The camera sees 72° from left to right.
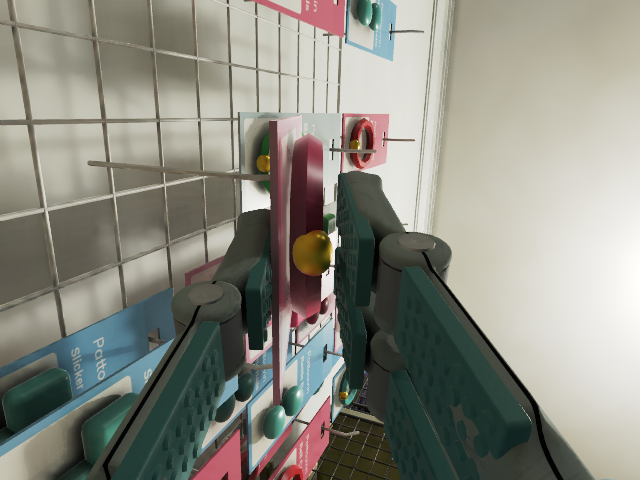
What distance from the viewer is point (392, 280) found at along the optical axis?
3.47 inches

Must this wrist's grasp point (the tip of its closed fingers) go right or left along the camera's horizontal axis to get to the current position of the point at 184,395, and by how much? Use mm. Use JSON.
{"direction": "left", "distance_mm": 19}

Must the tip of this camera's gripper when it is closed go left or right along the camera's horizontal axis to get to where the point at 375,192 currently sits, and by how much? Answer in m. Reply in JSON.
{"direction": "right", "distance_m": 0.019}

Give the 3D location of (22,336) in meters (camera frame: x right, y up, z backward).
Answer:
(-0.259, -0.084, -0.380)

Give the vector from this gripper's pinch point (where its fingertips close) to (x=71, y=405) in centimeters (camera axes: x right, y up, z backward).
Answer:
(-12.1, -7.6, -8.7)

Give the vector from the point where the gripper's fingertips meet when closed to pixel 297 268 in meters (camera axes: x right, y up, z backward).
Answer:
(-0.003, -0.003, -0.005)

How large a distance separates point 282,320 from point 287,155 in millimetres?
53

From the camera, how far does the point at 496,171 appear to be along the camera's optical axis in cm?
217.4

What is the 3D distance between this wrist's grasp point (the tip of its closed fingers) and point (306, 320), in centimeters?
54.6

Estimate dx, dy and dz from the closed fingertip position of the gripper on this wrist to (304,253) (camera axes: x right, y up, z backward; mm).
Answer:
(-1, 2, 1)

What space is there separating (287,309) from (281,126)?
6.7cm

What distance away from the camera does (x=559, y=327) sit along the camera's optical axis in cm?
225.1

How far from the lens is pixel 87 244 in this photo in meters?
0.43

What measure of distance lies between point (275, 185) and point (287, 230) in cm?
3.9

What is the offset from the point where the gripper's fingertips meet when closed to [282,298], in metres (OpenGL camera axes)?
(-0.007, -0.011, 0.003)

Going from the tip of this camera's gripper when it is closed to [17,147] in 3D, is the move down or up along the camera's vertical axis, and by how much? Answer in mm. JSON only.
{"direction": "up", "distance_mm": 81}

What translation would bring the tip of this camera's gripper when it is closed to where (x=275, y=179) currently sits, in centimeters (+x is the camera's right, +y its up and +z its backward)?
(-0.8, 2.1, 2.1)

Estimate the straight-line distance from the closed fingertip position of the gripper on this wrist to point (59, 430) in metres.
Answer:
0.17

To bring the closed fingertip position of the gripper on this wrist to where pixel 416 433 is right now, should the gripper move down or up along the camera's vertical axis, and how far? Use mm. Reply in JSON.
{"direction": "down", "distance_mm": 30}

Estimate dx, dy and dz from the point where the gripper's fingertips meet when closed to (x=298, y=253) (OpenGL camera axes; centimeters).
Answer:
(-0.3, 0.2, 0.0)
